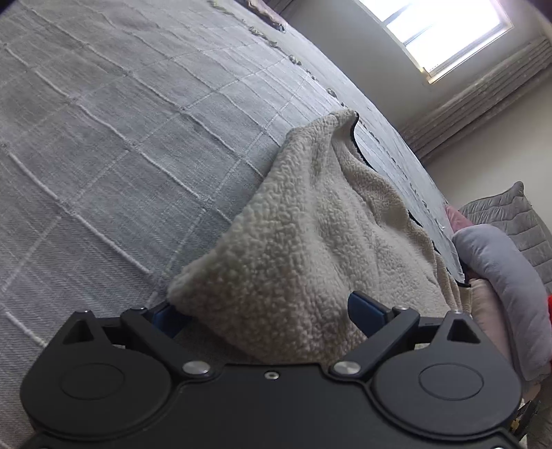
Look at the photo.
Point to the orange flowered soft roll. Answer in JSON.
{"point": null}
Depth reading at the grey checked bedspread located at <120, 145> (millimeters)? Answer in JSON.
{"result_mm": 150}
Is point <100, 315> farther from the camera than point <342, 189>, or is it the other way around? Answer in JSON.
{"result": "point <342, 189>"}
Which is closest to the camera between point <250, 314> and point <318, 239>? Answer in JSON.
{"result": "point <250, 314>"}
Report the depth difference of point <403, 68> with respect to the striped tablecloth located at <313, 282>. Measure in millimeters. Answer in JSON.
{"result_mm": null}
